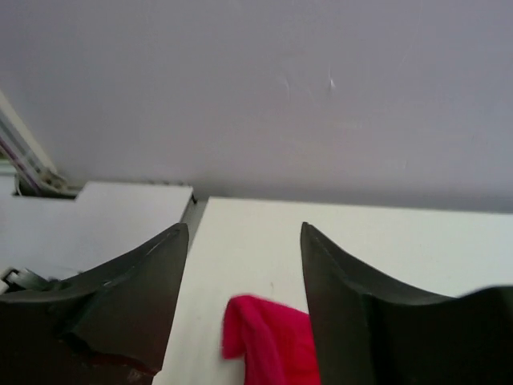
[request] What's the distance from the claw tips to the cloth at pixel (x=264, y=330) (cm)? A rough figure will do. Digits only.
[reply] 21
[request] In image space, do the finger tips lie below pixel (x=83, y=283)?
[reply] no
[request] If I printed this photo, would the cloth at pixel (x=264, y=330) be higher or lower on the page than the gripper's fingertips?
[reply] lower
